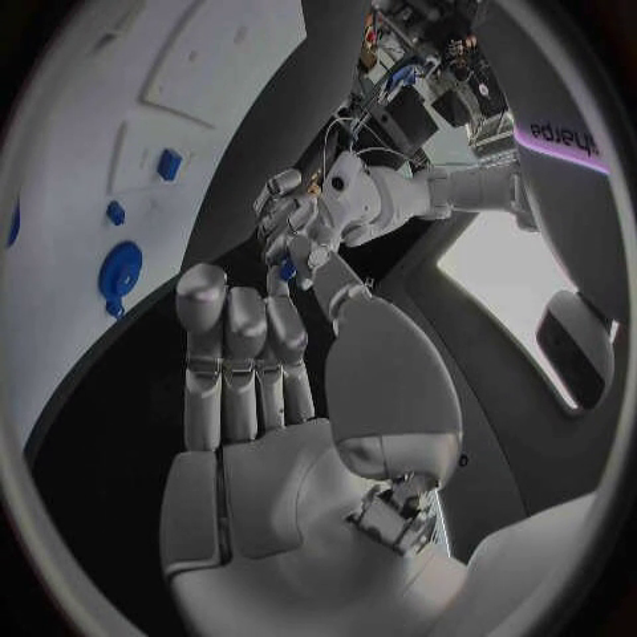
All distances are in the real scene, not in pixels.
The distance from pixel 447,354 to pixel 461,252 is 105.6 cm.
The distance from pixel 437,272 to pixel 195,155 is 263.3 cm.
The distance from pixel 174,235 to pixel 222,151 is 12.4 cm.
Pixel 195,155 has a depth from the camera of 15.4 cm.
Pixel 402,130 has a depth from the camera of 76.6 cm.
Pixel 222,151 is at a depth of 19.5 cm.
